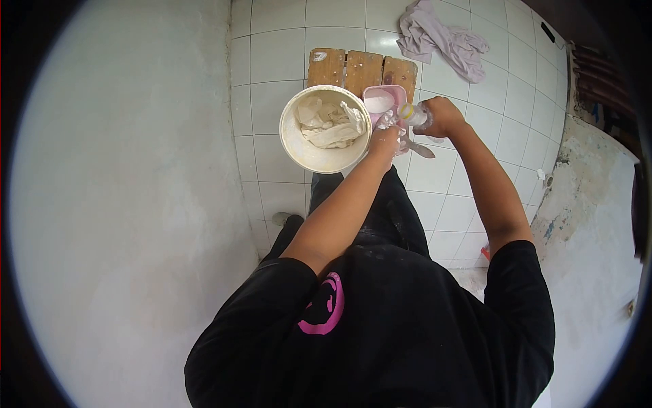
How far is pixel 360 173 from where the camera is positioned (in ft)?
1.159

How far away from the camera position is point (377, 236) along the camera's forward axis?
1.653 ft

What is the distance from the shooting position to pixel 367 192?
14.09 inches

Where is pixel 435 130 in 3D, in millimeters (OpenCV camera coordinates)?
(216, -165, 368)

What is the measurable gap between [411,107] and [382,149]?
138mm

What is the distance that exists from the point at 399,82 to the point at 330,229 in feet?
1.468

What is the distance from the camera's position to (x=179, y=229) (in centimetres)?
69.4

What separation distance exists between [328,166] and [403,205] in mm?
283

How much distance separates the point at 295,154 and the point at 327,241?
223 mm

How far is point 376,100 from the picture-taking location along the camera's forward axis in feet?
1.646

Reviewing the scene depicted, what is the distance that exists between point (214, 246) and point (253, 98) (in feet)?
2.698

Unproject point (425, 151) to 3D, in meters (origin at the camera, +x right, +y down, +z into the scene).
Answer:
(0.223, -0.138, 0.438)

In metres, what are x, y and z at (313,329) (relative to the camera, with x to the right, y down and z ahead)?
(-0.016, 0.117, 0.182)

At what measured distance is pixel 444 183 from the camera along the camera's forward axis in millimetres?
1178

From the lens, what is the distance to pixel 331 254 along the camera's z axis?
326mm

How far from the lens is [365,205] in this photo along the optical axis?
0.363 metres

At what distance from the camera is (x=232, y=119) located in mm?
1044
